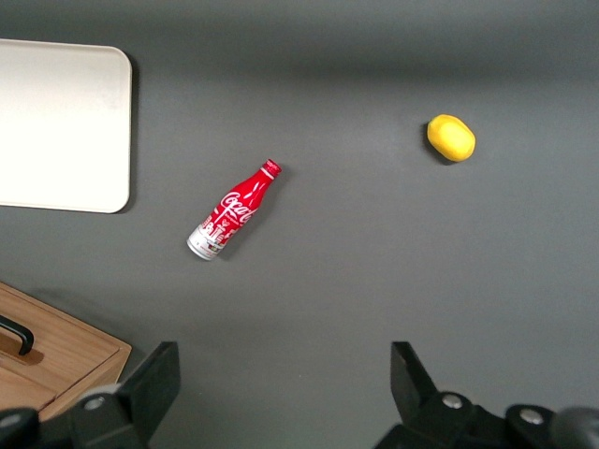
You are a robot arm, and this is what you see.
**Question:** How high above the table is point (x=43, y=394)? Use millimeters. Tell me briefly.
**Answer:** Its height is 174 mm.

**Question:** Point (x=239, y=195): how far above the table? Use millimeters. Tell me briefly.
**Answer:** Its height is 41 mm.

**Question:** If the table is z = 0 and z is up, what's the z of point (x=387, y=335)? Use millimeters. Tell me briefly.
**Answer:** It's 0 mm up.

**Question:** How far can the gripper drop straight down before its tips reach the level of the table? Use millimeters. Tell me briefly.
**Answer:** The tips are 459 mm up.

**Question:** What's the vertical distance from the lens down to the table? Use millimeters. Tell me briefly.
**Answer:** The camera is at 607 mm.

